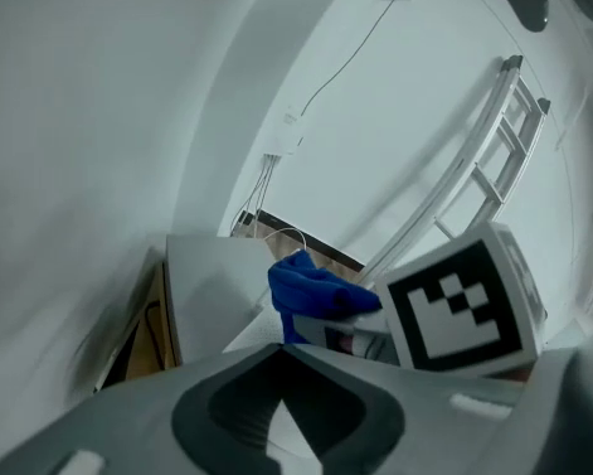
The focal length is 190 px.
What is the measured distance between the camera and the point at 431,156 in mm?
999

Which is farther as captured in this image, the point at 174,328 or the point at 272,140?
the point at 272,140

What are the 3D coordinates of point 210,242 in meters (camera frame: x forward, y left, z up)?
(0.352, 0.168, -0.009)

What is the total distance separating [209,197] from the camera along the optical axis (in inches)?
15.04

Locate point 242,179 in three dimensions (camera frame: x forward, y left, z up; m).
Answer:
(0.425, 0.124, 0.137)

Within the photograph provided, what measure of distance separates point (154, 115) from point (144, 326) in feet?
1.17

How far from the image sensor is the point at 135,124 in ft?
0.54

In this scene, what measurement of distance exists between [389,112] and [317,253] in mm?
974

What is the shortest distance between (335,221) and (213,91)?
1.06 meters

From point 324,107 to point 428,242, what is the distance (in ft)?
3.85

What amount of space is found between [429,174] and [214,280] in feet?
4.33

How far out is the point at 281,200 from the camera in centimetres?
117.3

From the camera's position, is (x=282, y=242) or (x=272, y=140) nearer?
(x=272, y=140)

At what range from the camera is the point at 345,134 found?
96.3 cm

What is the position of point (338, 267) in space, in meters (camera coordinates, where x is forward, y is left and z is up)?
(1.353, -0.301, -0.216)

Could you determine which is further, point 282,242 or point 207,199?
point 282,242

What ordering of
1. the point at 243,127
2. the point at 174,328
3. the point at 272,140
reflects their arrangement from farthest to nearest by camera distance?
the point at 272,140 → the point at 243,127 → the point at 174,328

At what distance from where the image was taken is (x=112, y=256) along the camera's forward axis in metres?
0.22

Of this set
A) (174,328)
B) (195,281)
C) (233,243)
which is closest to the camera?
(174,328)

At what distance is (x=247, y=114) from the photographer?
0.985 feet

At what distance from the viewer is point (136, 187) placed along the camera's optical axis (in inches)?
8.91

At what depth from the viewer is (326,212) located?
1.21 metres

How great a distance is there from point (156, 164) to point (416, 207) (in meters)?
1.37
